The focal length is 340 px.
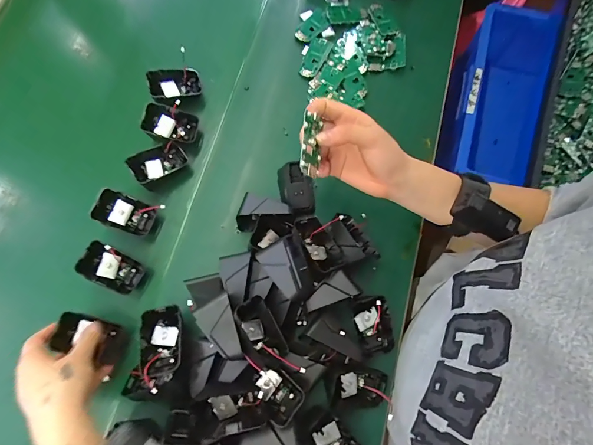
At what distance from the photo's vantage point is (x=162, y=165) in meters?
0.45

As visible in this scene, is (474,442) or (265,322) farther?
(265,322)

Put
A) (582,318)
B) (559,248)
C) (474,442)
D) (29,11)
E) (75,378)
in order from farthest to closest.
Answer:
(29,11), (75,378), (559,248), (474,442), (582,318)

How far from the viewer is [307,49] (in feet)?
1.62

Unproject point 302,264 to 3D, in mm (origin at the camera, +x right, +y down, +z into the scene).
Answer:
(6, 45, 373)

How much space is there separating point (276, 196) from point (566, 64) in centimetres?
58.7

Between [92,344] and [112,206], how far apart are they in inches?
6.39

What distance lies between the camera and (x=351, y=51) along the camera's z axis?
1.639 feet

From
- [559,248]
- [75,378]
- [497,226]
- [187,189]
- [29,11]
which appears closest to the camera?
[559,248]

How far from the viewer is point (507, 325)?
0.24m

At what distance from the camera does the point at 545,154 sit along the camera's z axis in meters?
0.56

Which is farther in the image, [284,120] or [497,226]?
[284,120]

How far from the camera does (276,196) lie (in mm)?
450

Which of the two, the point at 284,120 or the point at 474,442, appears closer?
the point at 474,442

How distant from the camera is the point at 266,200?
15.96 inches

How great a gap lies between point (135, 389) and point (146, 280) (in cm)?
13.0

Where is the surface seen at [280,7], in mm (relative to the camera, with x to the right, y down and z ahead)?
(-24, -328, 521)

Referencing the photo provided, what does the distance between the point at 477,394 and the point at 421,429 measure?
0.07 m

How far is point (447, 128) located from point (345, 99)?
30.3 cm

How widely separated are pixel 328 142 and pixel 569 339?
0.23m

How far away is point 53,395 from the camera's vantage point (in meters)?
0.29

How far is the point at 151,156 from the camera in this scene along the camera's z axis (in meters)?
0.44

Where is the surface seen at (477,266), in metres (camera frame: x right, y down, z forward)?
(0.155, 0.038, 0.292)
